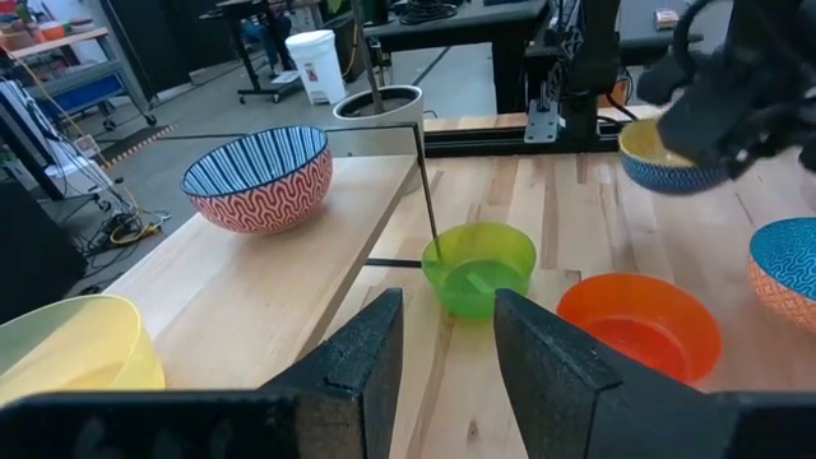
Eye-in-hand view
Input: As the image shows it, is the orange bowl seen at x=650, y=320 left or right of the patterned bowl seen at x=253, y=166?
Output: right
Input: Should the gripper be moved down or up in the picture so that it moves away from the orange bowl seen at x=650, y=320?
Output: up
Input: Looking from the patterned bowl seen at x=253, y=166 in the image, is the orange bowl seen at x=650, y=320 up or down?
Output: down
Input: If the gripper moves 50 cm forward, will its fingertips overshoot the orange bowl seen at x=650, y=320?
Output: yes
